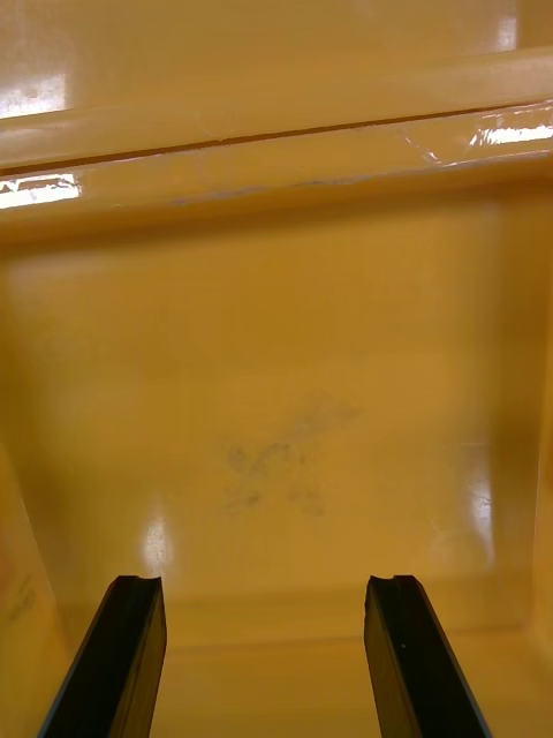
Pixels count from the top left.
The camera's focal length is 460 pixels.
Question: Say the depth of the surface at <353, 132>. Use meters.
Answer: Approx. 0.148 m

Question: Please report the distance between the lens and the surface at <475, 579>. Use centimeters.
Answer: Approx. 28.0 cm

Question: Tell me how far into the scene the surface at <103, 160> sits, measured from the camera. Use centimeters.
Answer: Approx. 15.2 cm

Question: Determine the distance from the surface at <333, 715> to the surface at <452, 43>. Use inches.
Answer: Approx. 13.7 in

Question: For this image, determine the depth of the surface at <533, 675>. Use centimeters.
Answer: Approx. 26.8 cm

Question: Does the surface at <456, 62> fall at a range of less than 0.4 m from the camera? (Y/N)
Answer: Y

